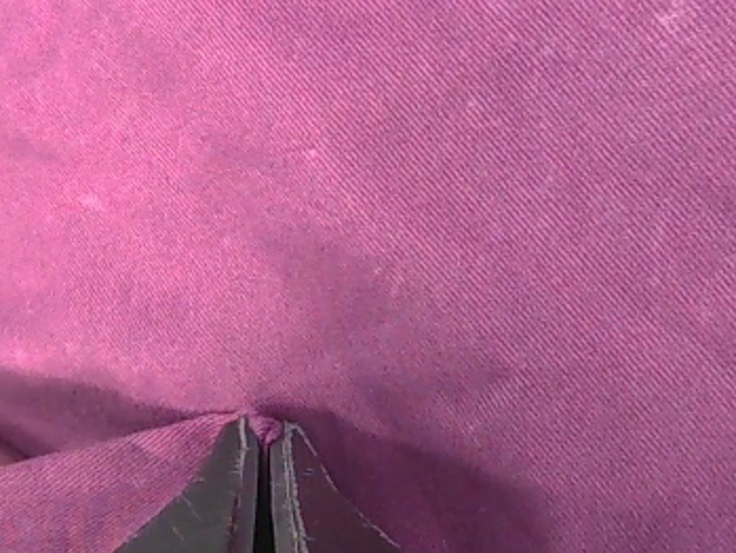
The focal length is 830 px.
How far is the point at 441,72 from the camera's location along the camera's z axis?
12.6 cm

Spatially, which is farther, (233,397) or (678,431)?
(233,397)

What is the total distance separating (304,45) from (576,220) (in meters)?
0.049

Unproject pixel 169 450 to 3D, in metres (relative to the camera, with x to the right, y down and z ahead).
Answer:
(-0.035, 0.031, 0.144)

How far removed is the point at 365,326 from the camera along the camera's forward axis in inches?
5.40

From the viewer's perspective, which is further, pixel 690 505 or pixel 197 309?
pixel 197 309

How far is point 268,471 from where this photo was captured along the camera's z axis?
0.408ft

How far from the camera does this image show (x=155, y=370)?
153 mm

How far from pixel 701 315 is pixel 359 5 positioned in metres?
0.067

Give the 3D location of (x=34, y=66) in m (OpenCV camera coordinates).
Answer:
(-0.061, -0.039, 0.149)

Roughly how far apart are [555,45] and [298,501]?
71mm

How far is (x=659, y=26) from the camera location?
0.380 feet

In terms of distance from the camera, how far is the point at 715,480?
0.406 feet

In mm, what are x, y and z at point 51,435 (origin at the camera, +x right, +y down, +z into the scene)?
(-66, 33, 164)

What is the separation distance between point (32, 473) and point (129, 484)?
1.7 cm

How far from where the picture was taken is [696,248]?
0.391 ft

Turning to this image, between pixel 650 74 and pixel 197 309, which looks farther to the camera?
pixel 197 309

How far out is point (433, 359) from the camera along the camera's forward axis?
134mm

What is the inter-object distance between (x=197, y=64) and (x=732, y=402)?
0.097m

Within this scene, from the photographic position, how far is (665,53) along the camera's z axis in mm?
116

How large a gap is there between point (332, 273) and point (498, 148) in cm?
3.3
